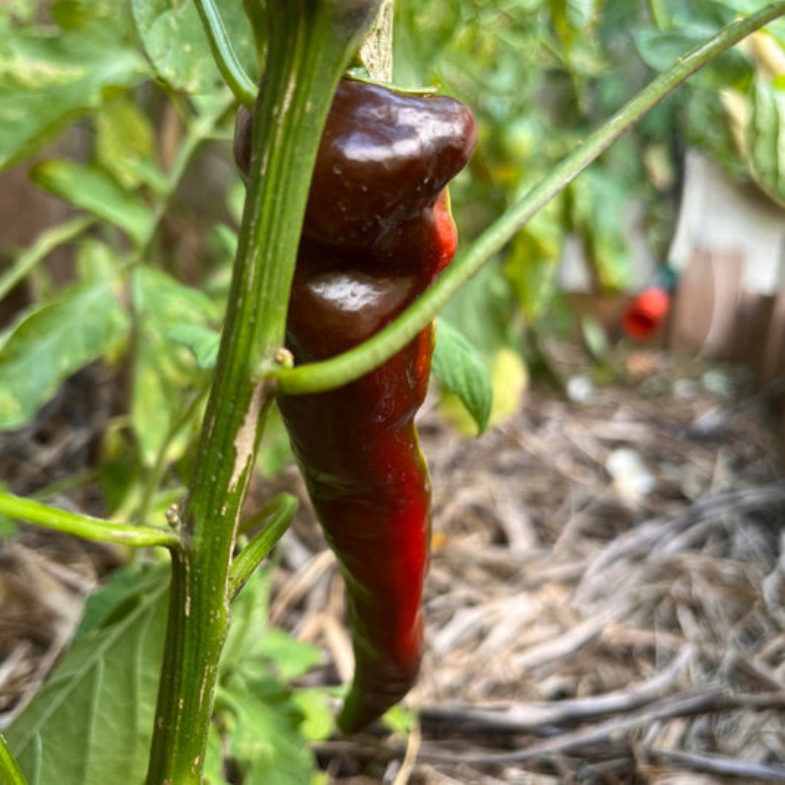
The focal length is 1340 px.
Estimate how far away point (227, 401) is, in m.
0.253
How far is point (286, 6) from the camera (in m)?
0.241
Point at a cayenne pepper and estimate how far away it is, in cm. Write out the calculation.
Position in the image: (371, 411)
Edge pixels: (358, 729), (376, 84)
Span in pixels = sqrt((376 - 358)^2 + (729 - 84)^2) = 645 px
Real span: about 13.5 cm
Distance from the camera = focal length * real span / span in pixels = 1340 * 13.5 / 645 = 28.0 cm
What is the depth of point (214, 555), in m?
0.258
